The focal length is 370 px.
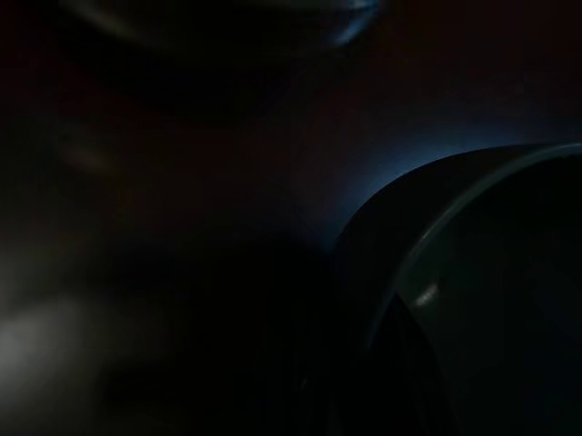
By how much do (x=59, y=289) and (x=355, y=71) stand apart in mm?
138

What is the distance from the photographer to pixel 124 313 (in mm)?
121

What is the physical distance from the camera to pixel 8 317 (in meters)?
0.109

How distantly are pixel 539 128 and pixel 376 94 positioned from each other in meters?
0.102

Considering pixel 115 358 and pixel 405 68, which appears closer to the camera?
pixel 115 358

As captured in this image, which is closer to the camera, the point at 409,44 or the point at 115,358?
the point at 115,358

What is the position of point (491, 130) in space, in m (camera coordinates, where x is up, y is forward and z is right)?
(0.042, 0.185, 0.101)

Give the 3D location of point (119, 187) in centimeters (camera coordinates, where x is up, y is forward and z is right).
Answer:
(0.8, 12.2, -5.7)

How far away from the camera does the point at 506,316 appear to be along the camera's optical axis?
13.4cm

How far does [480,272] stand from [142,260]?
12.1 centimetres

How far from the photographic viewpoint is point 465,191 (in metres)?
0.068

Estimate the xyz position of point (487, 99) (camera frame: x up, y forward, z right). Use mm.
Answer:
(57, 185, 99)

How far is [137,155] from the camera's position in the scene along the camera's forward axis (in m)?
0.125

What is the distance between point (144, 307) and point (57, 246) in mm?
33

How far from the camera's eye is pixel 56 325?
0.113m

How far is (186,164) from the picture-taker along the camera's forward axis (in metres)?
0.130

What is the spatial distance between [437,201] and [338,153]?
0.084 m

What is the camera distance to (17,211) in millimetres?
111

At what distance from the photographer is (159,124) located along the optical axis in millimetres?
127

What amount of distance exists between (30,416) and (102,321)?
0.032 metres

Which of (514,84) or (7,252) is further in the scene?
(514,84)
